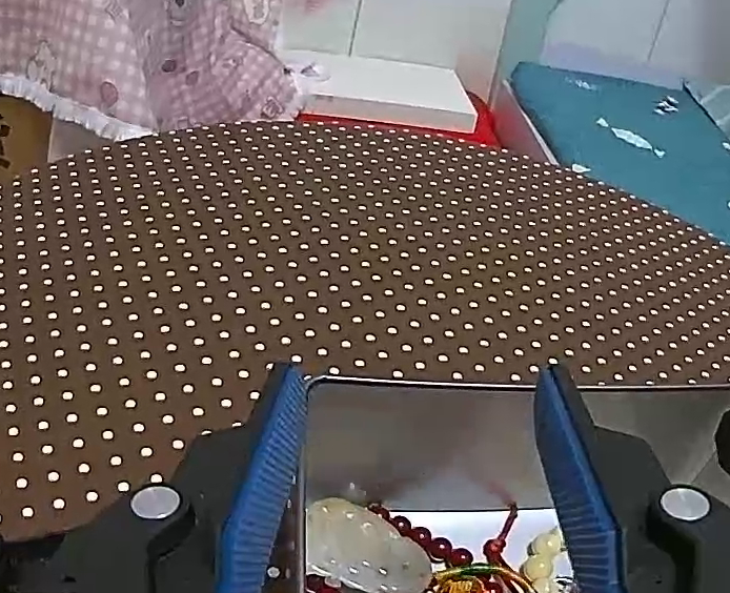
the brown polka-dot round table @ (313, 257) observed depth (cm):
32.1
closer one (the point at (188, 90), the shiny rectangular metal tin @ (419, 435)):
shiny rectangular metal tin @ (419, 435)
camera depth of the point at (60, 570) (cm):
7.2
nearest pick (the point at (705, 118), the pale carved pendant @ (366, 546)):
pale carved pendant @ (366, 546)
